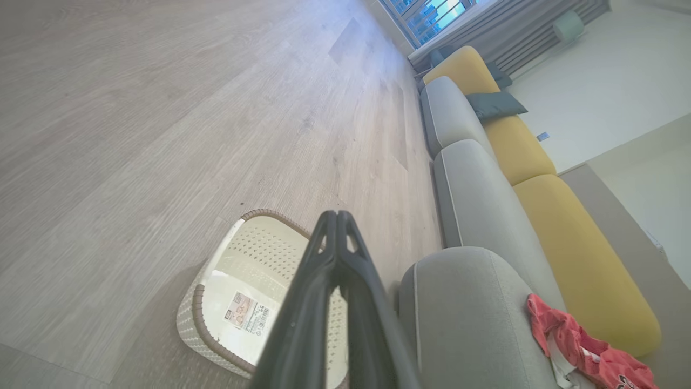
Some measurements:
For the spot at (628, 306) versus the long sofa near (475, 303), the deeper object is the spot at (628, 306).
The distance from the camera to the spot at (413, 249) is 1.139 meters.
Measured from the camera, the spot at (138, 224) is 0.452 meters away.
